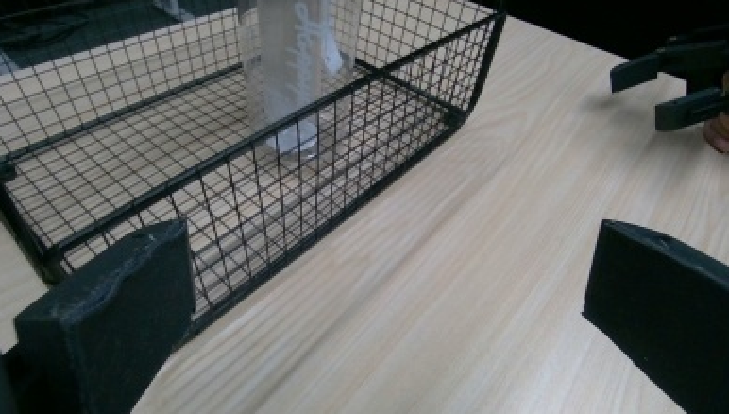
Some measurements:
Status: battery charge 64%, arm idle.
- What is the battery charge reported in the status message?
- The battery charge is 64%.
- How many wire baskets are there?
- One
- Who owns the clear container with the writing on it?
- Can't tell from the photo
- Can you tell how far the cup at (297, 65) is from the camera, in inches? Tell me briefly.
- 9.4 in, roughly.
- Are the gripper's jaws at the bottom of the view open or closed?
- Open
